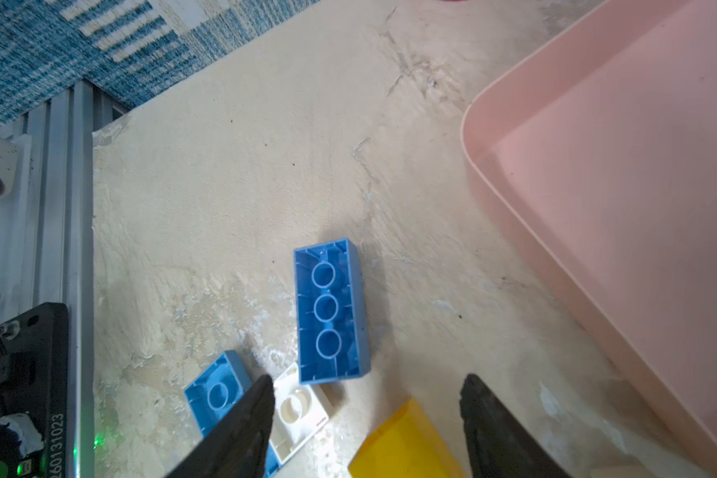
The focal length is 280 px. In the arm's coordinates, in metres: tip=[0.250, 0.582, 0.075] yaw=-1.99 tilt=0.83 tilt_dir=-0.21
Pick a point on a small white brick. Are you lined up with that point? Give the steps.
Small white brick: at (296, 412)
Going straight down, the gripper lands at: (387, 380)
Offset right in the picture ≈ -0.045 m
Offset up in the picture ≈ -0.014 m
Picture right, in the arm's axes = (cos(yaw), sin(yaw)) = (cos(-1.99), sin(-1.99)) = (-0.407, -0.913)
Picture up, in the arm's axes = (-sin(yaw), cos(yaw)) = (0.913, -0.407)
Move = offset right × picture right + offset up × picture up = -0.045 × (-0.407, -0.913) + (-0.014) × (0.913, -0.407) = (0.006, 0.047) m
New position = tip + move = (0.250, 0.582) + (0.006, 0.047) = (0.256, 0.629) m
Distance to move = √(0.006² + 0.047²) = 0.047 m
Lined up (within 0.02 m)? 0.047 ≥ 0.02, so no
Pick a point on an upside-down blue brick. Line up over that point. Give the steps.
Upside-down blue brick: at (331, 310)
Going straight down, the gripper lands at: (387, 380)
Offset right in the picture ≈ -0.028 m
Offset up in the picture ≈ 0.033 m
Picture right, in the arm's axes = (cos(yaw), sin(yaw)) = (cos(-1.99), sin(-1.99)) = (-0.407, -0.913)
Picture up, in the arm's axes = (-sin(yaw), cos(yaw)) = (0.913, -0.407)
Move = offset right × picture right + offset up × picture up = -0.028 × (-0.407, -0.913) + 0.033 × (0.913, -0.407) = (0.042, 0.012) m
New position = tip + move = (0.250, 0.582) + (0.042, 0.012) = (0.292, 0.594) m
Distance to move = √(0.042² + 0.012²) = 0.044 m
Lined up to begin with (within 0.02 m)? 0.044 ≥ 0.02, so no
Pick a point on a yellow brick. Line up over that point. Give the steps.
Yellow brick: at (404, 448)
Going straight down, the gripper lands at: (387, 380)
Offset right in the picture ≈ 0.011 m
Offset up in the picture ≈ -0.019 m
Picture right, in the arm's axes = (cos(yaw), sin(yaw)) = (cos(-1.99), sin(-1.99)) = (-0.407, -0.913)
Picture up, in the arm's axes = (-sin(yaw), cos(yaw)) = (0.913, -0.407)
Move = offset right × picture right + offset up × picture up = 0.011 × (-0.407, -0.913) + (-0.019) × (0.913, -0.407) = (-0.022, -0.002) m
New position = tip + move = (0.250, 0.582) + (-0.022, -0.002) = (0.228, 0.580) m
Distance to move = √((-0.022)² + (-0.002)²) = 0.022 m
Lined up to begin with (within 0.02 m)? 0.022 ≥ 0.02, so no
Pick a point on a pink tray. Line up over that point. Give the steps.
Pink tray: at (615, 212)
Going straight down, the gripper lands at: (387, 380)
Offset right in the picture ≈ 0.119 m
Offset up in the picture ≈ 0.074 m
Picture right, in the arm's axes = (cos(yaw), sin(yaw)) = (cos(-1.99), sin(-1.99)) = (-0.407, -0.913)
Picture up, in the arm's axes = (-sin(yaw), cos(yaw)) = (0.913, -0.407)
Move = offset right × picture right + offset up × picture up = 0.119 × (-0.407, -0.913) + 0.074 × (0.913, -0.407) = (0.019, -0.139) m
New position = tip + move = (0.250, 0.582) + (0.019, -0.139) = (0.269, 0.443) m
Distance to move = √(0.019² + (-0.139)²) = 0.140 m
Lined up to begin with (within 0.02 m)? 0.140 ≥ 0.02, so no
